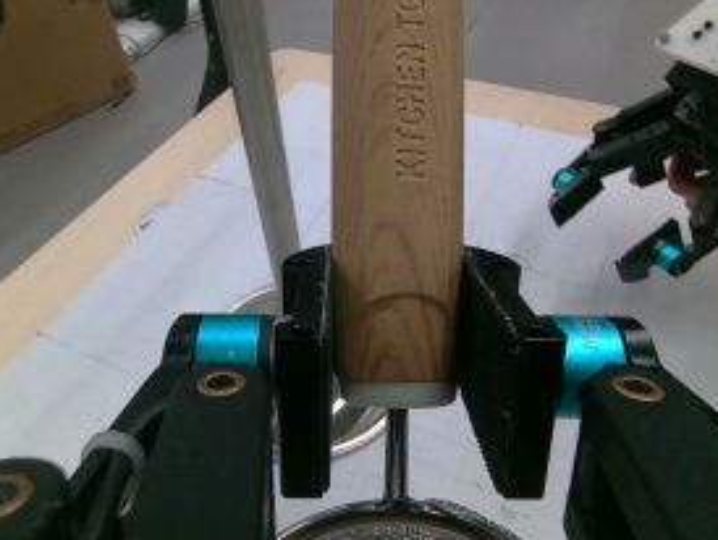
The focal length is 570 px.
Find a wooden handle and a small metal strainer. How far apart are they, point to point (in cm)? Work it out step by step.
Wooden handle: at (396, 14), depth ≈ 8.6 cm
Small metal strainer: at (391, 538), depth ≈ 8.6 cm
Offset across the image ≈ 8.0 cm
Depth offset = 8.6 - 8.6 = 0.0 cm
Distance = √(offset across the image² + depth offset²) = √(8.0² + 0.0²) = 8.0 cm
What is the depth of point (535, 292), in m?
0.418
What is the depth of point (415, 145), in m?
0.086
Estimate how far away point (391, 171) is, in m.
0.086
